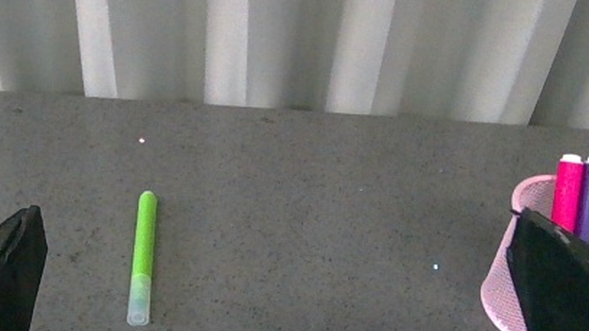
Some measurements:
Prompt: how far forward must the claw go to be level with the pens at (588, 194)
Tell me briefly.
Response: 21.0cm more.

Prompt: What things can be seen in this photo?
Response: There is a green marker lying on a dark speckled surface, a mesh cup holding a pink marker and a purple one, a pale ridged backdrop, and two dark gripper jaws.

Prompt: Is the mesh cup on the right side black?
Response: No, the mesh cup on the right is pink.

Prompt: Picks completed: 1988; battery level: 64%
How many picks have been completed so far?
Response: 1988 picks

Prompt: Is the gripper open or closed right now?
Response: The gripper is open, with its jaws wide apart.

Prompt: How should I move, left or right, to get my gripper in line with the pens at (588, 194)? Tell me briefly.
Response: It's right for the pens at (588, 194).

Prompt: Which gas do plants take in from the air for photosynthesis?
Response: Carbon dioxide

